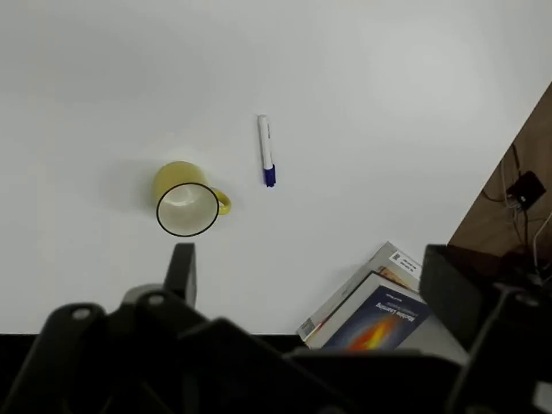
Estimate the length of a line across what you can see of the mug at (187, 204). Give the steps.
True size ~ 11.9 cm
Edges: (156, 173), (209, 226)
Size in pixels = sqrt((209 - 156)**2 + (226 - 173)**2) = 75 px
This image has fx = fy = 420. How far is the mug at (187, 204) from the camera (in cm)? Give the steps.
Depth = focal length * true size / size in pixels = 420 * 11.9 / 75 = 66.6 cm
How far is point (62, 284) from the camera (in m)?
0.76
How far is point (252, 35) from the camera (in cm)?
61.0
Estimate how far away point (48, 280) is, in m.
0.75
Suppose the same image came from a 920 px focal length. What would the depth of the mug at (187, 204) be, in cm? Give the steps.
Depth = focal length * true size / size in pixels = 920 * 11.9 / 75 = 146.0 cm
